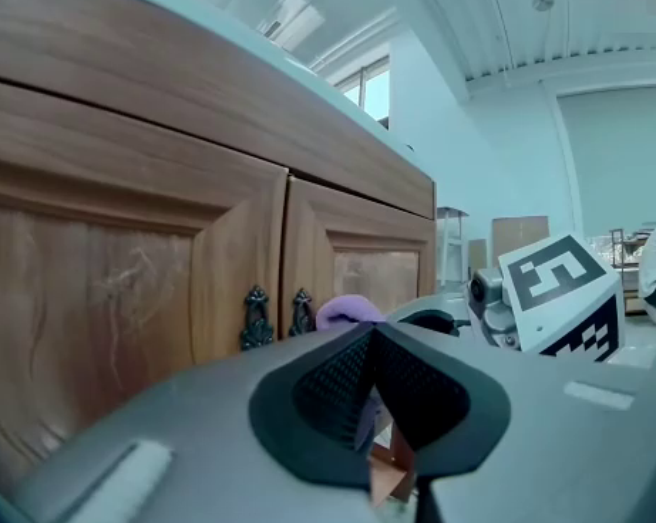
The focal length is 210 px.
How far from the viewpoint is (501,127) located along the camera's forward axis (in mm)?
1730

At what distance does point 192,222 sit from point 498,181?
2.869 meters

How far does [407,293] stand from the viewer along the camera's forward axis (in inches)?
11.49

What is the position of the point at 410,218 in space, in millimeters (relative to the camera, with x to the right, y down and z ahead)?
(112, -58, 274)

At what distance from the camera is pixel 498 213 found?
1.962 meters

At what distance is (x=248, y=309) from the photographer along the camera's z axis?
0.135m

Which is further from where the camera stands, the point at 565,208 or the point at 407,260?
the point at 565,208

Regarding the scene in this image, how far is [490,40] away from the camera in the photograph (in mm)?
1124

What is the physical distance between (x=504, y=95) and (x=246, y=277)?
131.99 inches

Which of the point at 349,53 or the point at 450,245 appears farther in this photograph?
the point at 349,53

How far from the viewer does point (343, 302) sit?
0.513ft

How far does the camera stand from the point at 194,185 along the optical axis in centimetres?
10.8

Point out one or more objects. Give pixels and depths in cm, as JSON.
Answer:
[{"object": "cloth", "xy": [346, 311], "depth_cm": 15.4}]

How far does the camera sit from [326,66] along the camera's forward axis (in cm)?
391.6

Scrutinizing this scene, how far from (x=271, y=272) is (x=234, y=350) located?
54 mm

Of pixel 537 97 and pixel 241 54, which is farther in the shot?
pixel 537 97

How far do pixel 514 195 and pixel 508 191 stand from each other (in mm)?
85

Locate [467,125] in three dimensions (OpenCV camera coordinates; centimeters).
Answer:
(178.5, -174.3, 204.4)
